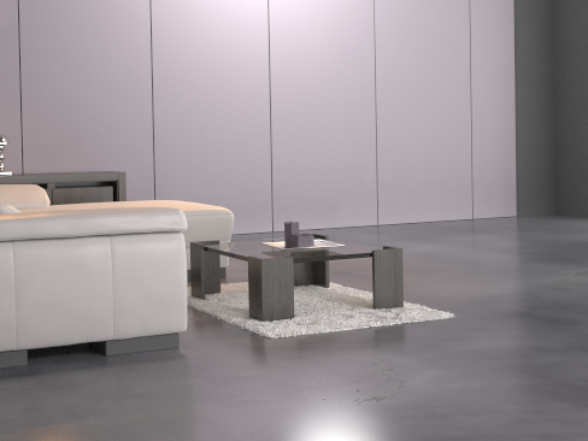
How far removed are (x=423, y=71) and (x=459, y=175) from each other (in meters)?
1.01

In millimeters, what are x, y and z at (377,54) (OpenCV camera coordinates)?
(729, -1442, 9203)

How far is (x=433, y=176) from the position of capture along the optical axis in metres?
9.52

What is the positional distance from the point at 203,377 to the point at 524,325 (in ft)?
4.85

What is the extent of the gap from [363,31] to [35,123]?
9.48ft

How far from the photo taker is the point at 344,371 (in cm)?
367

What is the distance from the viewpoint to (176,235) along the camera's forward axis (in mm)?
4117

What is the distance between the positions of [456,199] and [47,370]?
248 inches

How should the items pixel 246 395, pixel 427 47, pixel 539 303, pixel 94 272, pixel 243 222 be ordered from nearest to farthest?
1. pixel 246 395
2. pixel 94 272
3. pixel 539 303
4. pixel 243 222
5. pixel 427 47

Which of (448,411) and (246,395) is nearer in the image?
(448,411)

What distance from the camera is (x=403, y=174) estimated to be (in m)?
9.39

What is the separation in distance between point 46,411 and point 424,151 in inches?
260

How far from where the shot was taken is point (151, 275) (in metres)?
4.06

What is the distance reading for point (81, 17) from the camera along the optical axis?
8.12 metres

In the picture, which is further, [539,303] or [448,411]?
[539,303]

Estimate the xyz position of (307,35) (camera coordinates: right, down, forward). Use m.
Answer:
(0.12, -1.55, 8.91)

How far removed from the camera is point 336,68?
9048mm

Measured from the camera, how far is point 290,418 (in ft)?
10.1

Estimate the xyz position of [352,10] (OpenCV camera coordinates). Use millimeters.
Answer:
(502, -1806, 9075)

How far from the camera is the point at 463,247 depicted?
292 inches

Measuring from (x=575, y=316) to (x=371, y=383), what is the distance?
1486mm

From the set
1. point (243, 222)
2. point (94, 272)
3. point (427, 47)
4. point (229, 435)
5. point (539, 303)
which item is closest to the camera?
point (229, 435)

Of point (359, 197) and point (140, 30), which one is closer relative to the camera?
point (140, 30)
